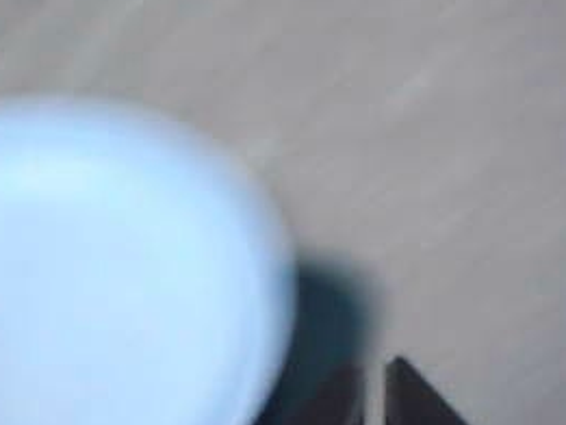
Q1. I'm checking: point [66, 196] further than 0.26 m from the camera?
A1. Yes

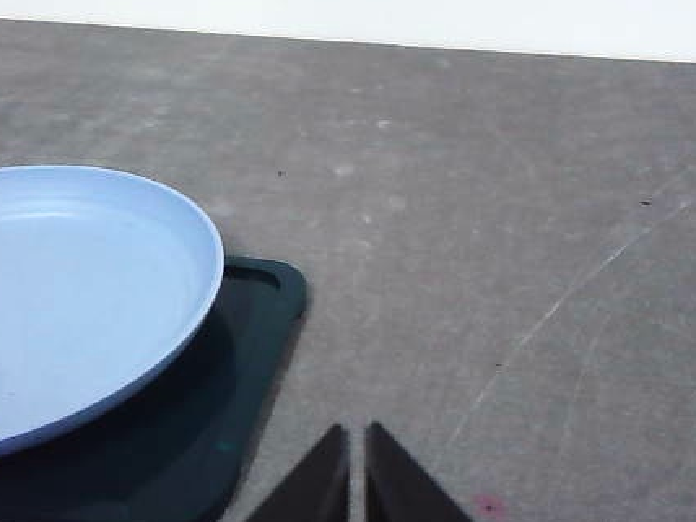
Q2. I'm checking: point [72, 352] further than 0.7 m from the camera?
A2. No

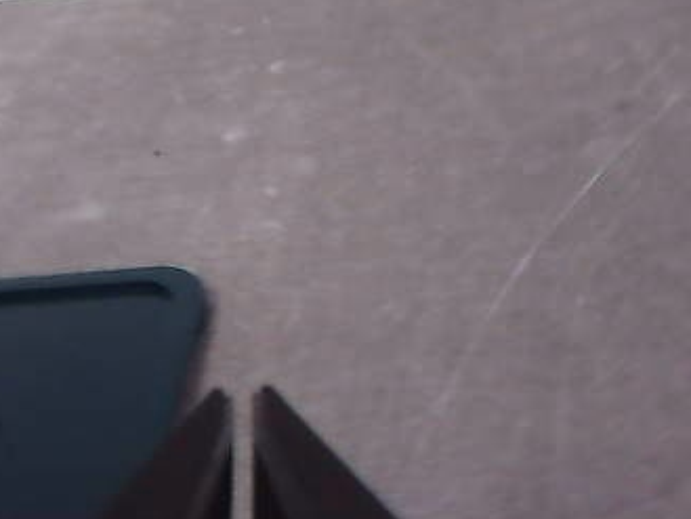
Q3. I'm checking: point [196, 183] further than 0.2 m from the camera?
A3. Yes

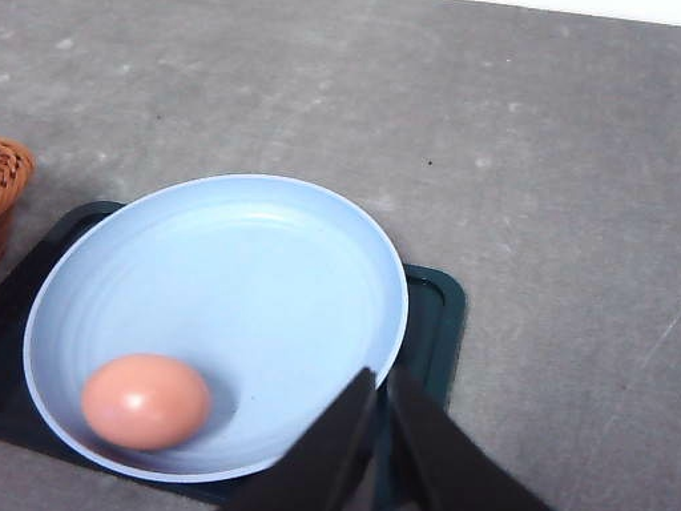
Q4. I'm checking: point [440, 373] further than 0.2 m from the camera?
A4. Yes

